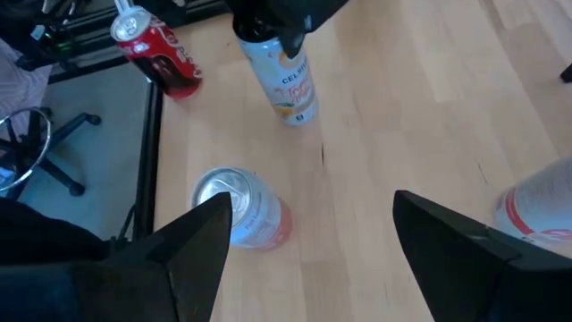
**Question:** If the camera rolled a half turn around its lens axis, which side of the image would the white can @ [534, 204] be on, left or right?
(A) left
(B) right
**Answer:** (A) left

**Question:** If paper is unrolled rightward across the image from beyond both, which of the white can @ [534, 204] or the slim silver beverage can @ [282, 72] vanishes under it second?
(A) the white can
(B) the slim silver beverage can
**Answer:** (A) the white can

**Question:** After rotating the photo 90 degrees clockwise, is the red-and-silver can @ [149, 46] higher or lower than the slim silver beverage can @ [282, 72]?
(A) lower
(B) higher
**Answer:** (B) higher

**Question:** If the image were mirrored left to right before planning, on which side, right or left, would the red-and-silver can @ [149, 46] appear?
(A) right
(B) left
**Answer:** (A) right

